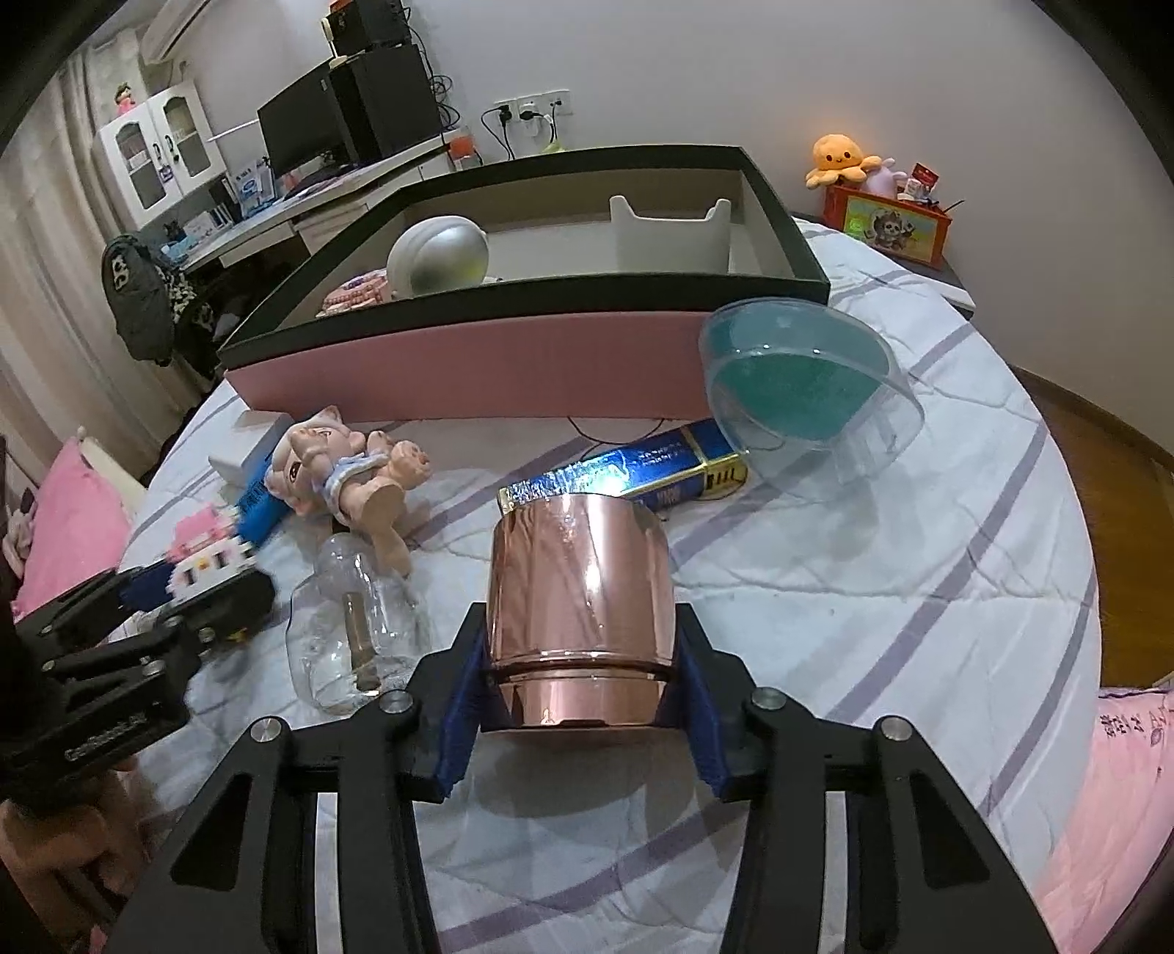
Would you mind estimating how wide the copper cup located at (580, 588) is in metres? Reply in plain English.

The true width of the copper cup located at (580, 588) is 0.042 m.

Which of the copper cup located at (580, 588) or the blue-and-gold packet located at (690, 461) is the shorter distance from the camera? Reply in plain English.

Depth-wise, of the copper cup located at (580, 588) and the blue-and-gold packet located at (690, 461), the nearer is the copper cup.

